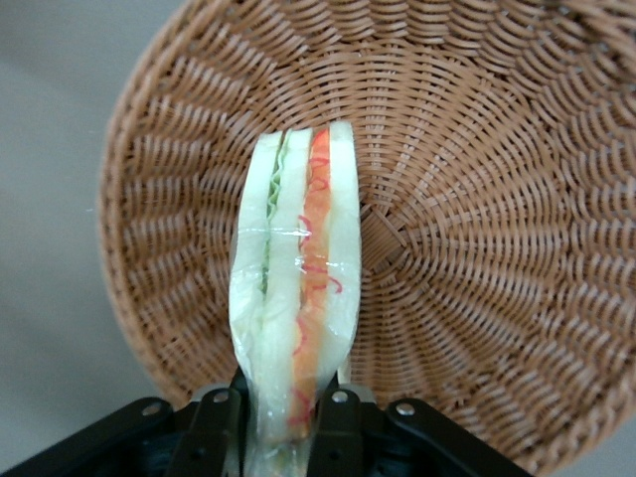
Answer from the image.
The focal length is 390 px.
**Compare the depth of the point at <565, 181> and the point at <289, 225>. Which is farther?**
The point at <565, 181>

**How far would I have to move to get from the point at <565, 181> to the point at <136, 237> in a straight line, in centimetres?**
About 23.7 centimetres

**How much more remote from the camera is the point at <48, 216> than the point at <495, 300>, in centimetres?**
About 5.1 centimetres

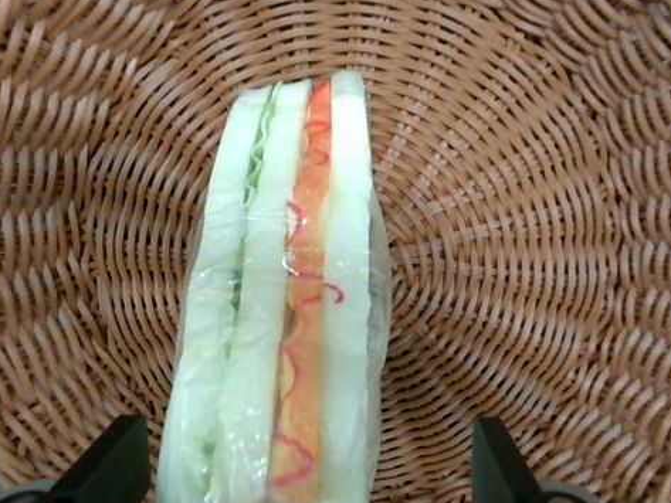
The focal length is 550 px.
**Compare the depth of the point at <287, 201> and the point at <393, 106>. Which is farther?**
The point at <393, 106>

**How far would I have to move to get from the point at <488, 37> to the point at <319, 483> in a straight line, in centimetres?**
About 16.7 centimetres

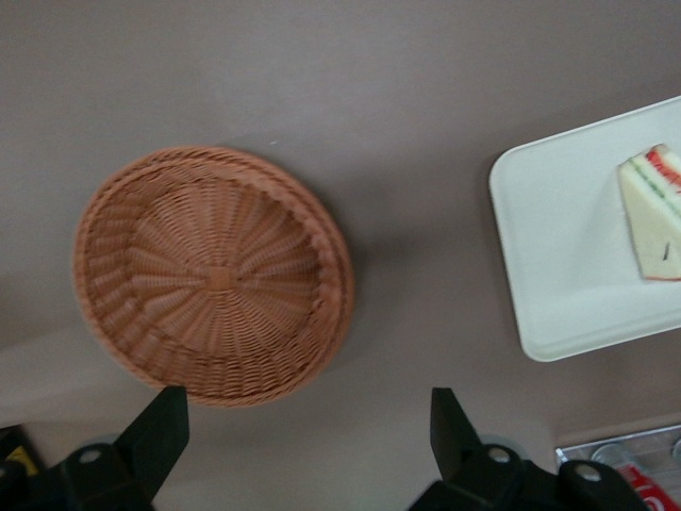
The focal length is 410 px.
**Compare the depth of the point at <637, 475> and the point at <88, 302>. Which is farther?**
The point at <637, 475>

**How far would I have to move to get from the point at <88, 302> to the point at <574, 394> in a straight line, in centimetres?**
About 59.1 centimetres

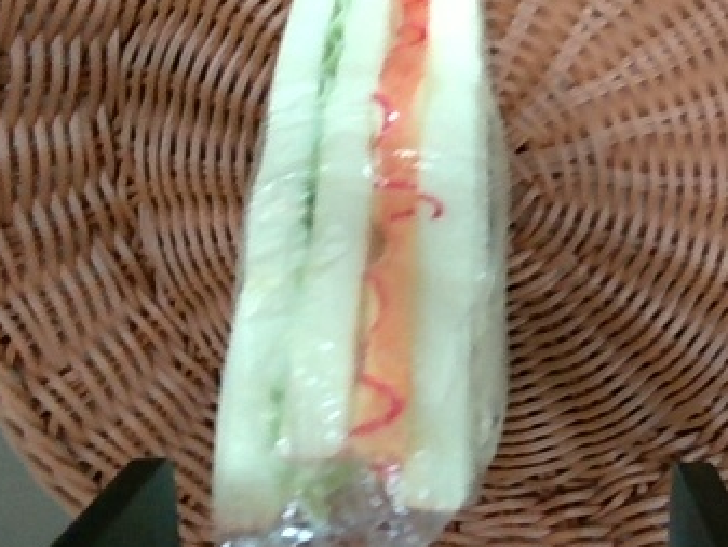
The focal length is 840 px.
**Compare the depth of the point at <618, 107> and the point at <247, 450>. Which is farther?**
The point at <618, 107>

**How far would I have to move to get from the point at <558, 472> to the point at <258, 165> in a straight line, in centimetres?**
About 14.9 centimetres

